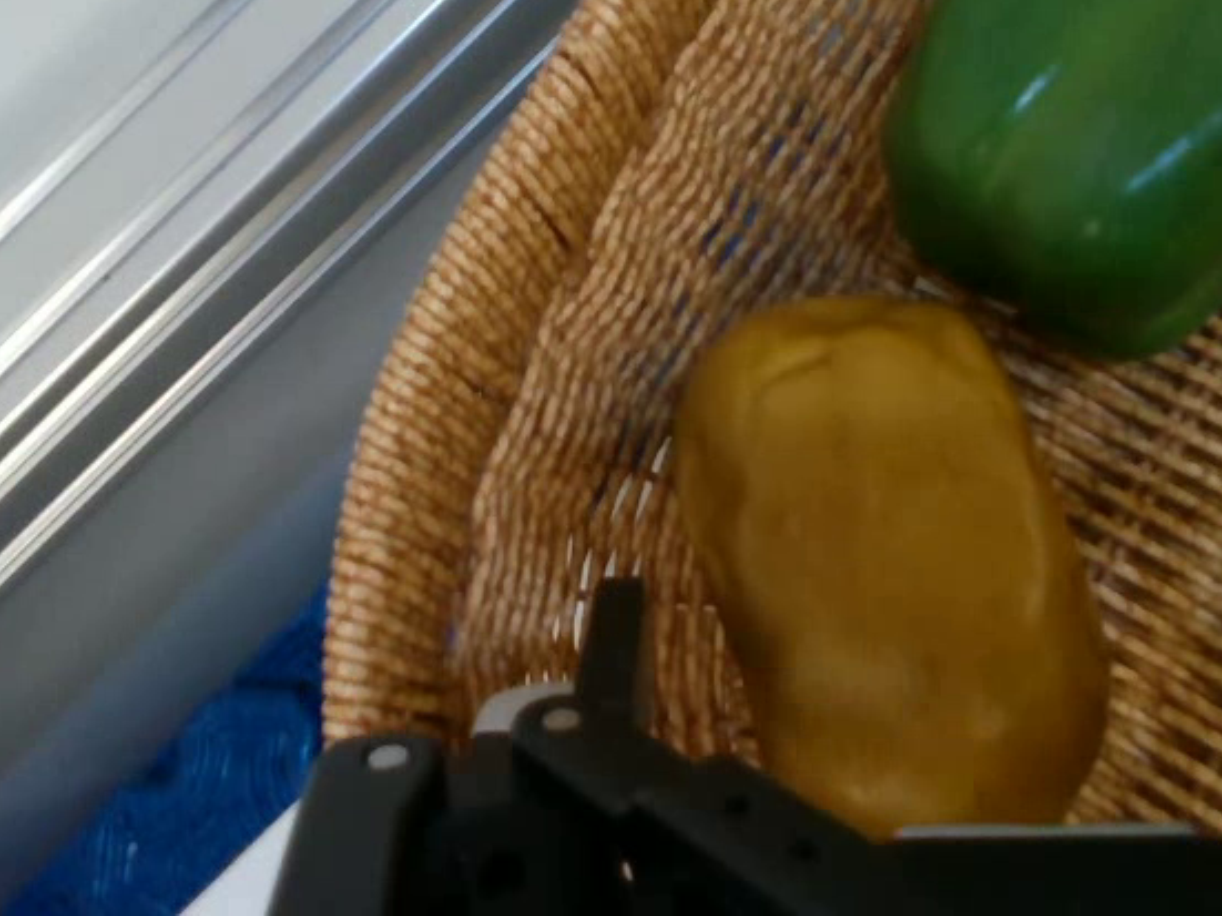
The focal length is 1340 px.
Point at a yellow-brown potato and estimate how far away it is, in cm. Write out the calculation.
Pixel: (874, 517)
Edges: (728, 627), (1062, 515)
Size in the image = √((1062 − 728)² + (627 − 515)²) = 352 px
Real size ≈ 5.2 cm
Distance from the camera = focal length × real size ÷ size in the image = 1340 × 5.2 ÷ 352 = 19.8 cm
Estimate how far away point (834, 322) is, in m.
0.208
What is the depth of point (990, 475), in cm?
19.4
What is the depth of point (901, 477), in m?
0.195
